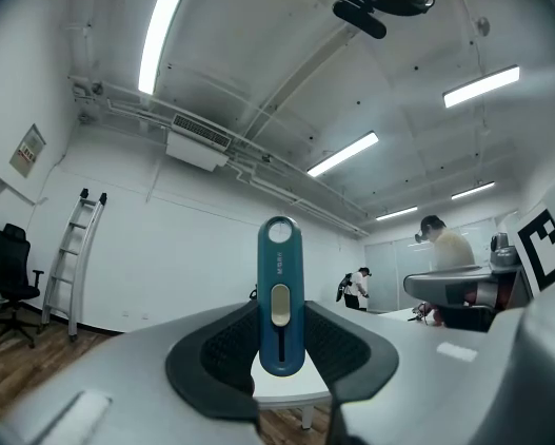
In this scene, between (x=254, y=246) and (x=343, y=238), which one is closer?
(x=254, y=246)

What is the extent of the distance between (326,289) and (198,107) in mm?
3010

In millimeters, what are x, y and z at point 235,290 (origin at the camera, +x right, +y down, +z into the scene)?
(-478, 763, 1667)

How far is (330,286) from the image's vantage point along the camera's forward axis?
96.75 inches

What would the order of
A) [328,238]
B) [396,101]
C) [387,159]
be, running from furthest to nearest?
[328,238], [387,159], [396,101]

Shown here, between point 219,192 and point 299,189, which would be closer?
point 219,192

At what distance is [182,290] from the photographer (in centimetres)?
139.4

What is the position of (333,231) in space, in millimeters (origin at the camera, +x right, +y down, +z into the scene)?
(1018, 159, 2798)

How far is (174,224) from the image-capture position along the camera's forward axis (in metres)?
1.473

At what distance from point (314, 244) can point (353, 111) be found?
1874 mm

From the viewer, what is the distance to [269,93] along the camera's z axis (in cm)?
134.5

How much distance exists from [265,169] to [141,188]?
4.964 ft

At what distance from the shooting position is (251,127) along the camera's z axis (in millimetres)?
1713

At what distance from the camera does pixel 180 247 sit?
1466 mm

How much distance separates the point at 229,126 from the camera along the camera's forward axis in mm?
1651

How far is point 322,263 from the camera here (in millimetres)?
2475

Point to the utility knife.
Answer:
(281, 308)

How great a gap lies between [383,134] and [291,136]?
1182 mm
